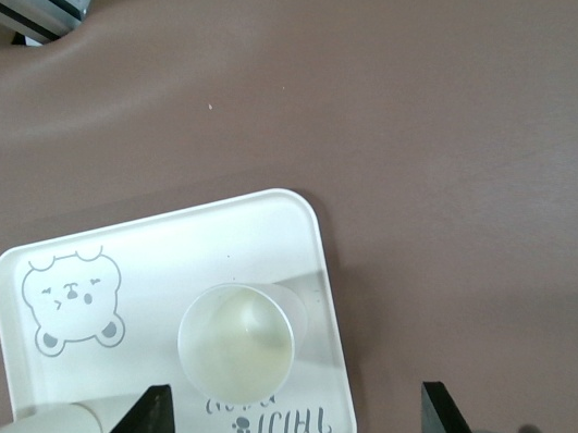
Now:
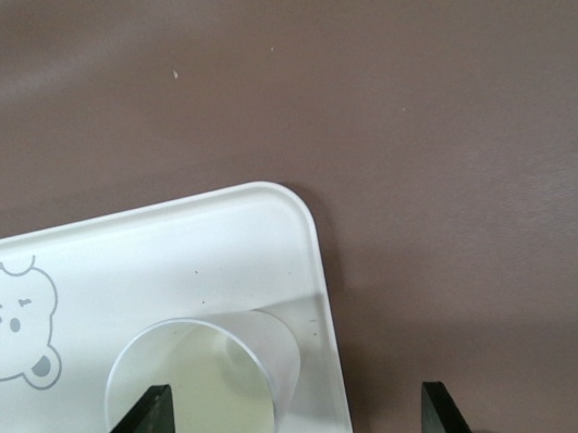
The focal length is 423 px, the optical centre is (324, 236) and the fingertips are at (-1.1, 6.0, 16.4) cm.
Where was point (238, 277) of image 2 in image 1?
[260, 260]
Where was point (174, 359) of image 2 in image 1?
[217, 318]
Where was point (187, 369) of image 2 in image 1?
[226, 326]
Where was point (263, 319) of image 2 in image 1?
[280, 290]
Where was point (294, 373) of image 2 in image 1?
[302, 330]
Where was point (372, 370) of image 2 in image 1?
[361, 326]
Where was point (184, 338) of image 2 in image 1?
[224, 302]
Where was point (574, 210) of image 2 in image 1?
[506, 208]
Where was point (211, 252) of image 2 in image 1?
[239, 241]
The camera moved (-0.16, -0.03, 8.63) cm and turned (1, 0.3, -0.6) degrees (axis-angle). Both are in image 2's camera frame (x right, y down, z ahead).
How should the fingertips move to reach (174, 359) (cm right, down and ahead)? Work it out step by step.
Same point in image 1: (217, 318)
Lens distortion: small
With the camera's turn undone = (217, 318) rotated by (-1, -0.3, 0.6) degrees = (213, 325)
Disparity in x = 213 − 174 = 39 px
Pixels from centre = 213 − 324 = -111 px
Depth = (focal length × move right − pixels from centre × move ahead) ÷ disparity = (423 × (-0.16) − (-111) × 8.63) ÷ 39 = (-67.68 − (-957.93)) ÷ 39 = 890.25 ÷ 39 = 22.8 cm
Right of the camera = (x − centre x) × depth ÷ focal length = (174 − 324) × 22.8 ÷ 423 = -8.1 cm
Down from the camera = (y − centre y) × depth ÷ focal length = (359 − 236) × 22.8 ÷ 423 = 6.6 cm
From the fingertips = (right, down, depth) − fingertips = (-8.1, 6.6, 22.8) − (-1.1, 6.0, 16.4) = (-7.0, 0.6, 6.4) cm
Is that point where the fingertips would close? no
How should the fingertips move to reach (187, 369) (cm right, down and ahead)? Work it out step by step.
Same point in image 1: (226, 326)
Lens distortion: small
With the camera's turn undone = (226, 326) rotated by (-1, -0.3, 0.6) degrees = (222, 333)
Disparity in y = 333 − 369 = -36 px
Pixels from centre = 333 − 236 = 97 px
Depth = (focal length × move down − pixels from centre × move ahead) ÷ disparity = (423 × (-0.03) − 97 × 8.63) ÷ (-36) = (-12.69 − 837.11) ÷ (-36) = -849.8 ÷ (-36) = 23.6 cm
Right of the camera = (x − centre x) × depth ÷ focal length = (187 − 324) × 23.6 ÷ 423 = -7.6 cm
Down from the camera = (y − centre y) × depth ÷ focal length = (369 − 236) × 23.6 ÷ 423 = 7.4 cm
From the fingertips = (right, down, depth) − fingertips = (-7.6, 7.4, 23.6) − (-1.1, 6.0, 16.4) = (-6.5, 1.4, 7.2) cm
Is that point where the fingertips would close? no
